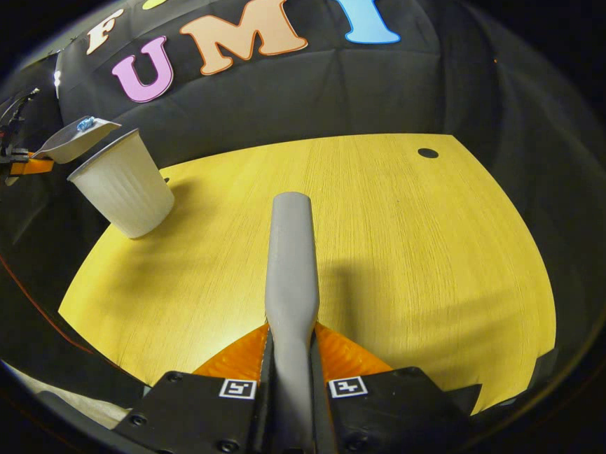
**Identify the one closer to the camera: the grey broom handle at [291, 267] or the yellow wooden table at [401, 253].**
grey broom handle

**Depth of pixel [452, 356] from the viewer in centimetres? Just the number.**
19.7

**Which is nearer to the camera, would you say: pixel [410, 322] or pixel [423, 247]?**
pixel [410, 322]

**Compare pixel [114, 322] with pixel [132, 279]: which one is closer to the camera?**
pixel [114, 322]

